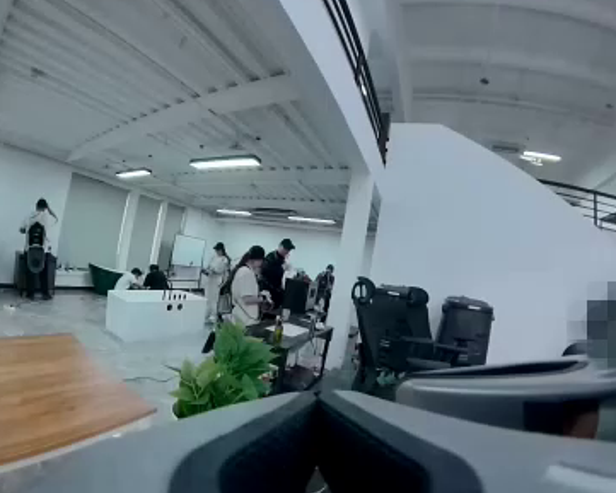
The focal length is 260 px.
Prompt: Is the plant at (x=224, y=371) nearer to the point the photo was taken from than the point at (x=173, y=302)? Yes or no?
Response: Yes.

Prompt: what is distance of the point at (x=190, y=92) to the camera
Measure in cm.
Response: The camera is 224.8 centimetres from the point at (x=190, y=92).

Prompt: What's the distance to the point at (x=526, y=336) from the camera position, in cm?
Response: 282.6 centimetres from the camera.

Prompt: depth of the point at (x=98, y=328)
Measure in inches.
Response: Depth: 122.4 inches.

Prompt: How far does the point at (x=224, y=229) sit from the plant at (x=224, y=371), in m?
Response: Straight line: 6.015 metres.

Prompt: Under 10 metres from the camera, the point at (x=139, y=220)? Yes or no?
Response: Yes.

